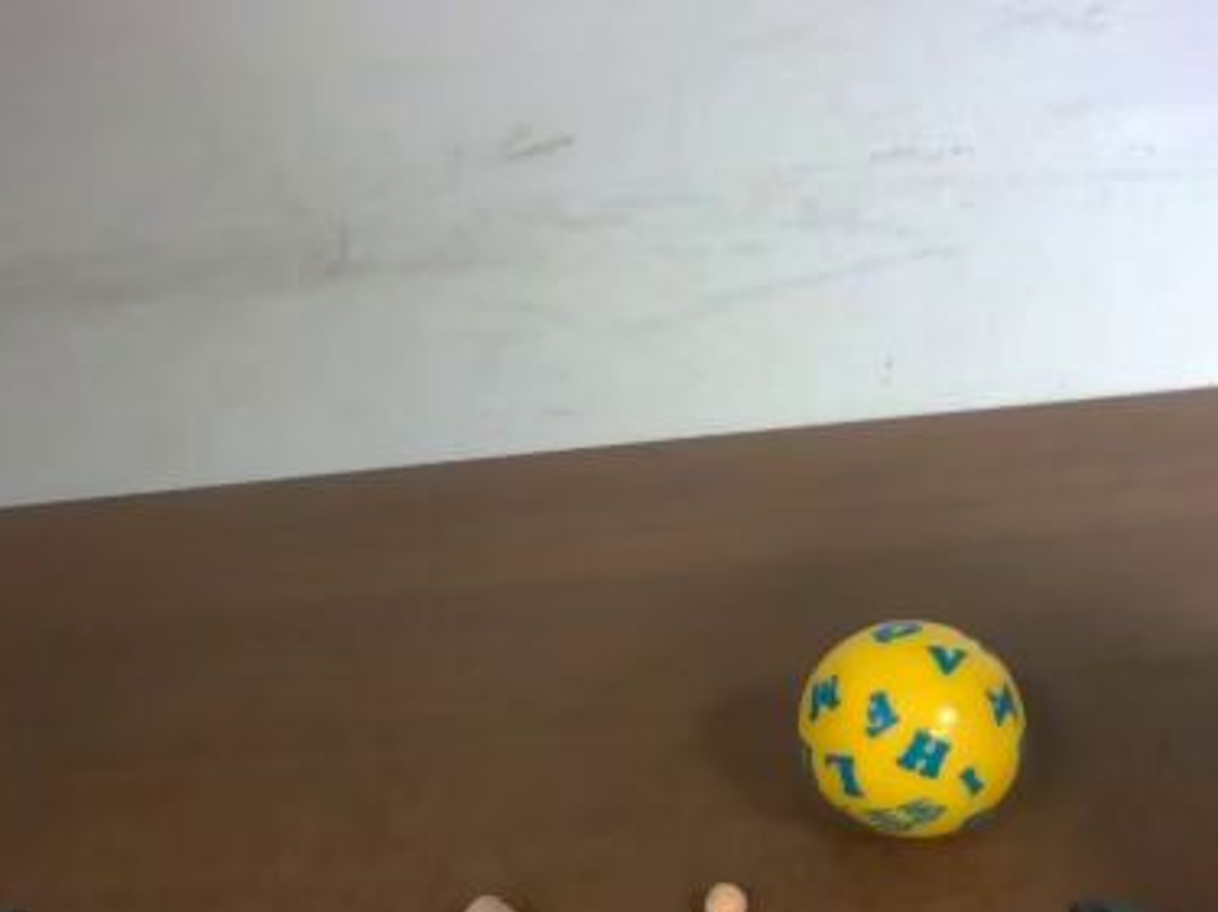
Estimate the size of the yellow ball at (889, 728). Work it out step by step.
Physical span ≈ 6.7 cm
Edges: (800, 728), (1024, 728)
Span in pixels = 1024 - 800 = 224 px
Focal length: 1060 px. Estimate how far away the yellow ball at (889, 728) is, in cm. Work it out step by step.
Depth = focal length × physical span / span in pixels = 1060 × 6.7 / 224 = 31.7 cm
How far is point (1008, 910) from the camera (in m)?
0.309
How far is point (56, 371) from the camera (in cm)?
63.2
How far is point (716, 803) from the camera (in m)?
0.364
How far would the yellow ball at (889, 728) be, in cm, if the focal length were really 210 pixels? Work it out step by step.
Depth = focal length × physical span / span in pixels = 210 × 6.7 / 224 = 6.3 cm
